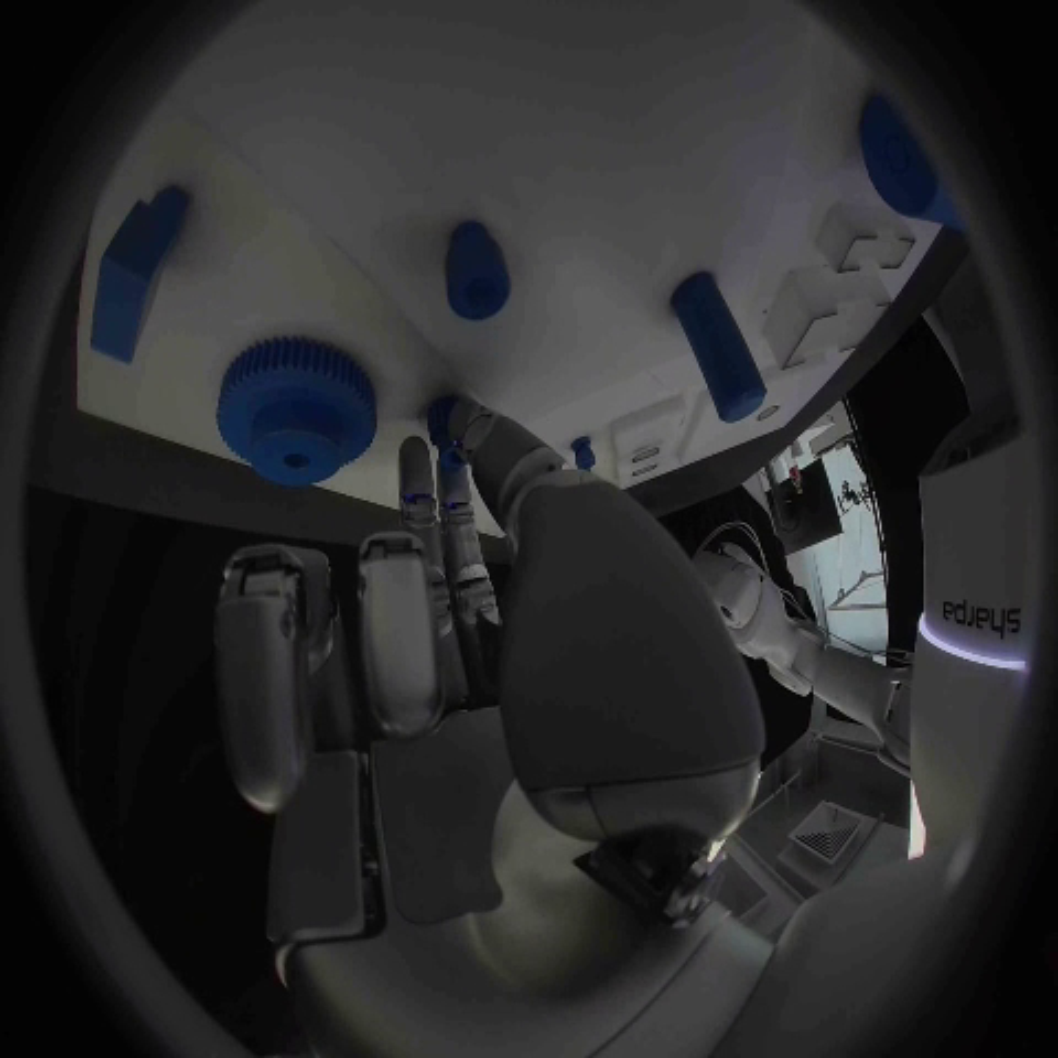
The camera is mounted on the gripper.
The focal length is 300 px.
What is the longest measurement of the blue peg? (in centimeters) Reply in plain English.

I'd put the blue peg at 1.8 cm.

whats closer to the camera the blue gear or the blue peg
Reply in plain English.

That would be the blue peg.

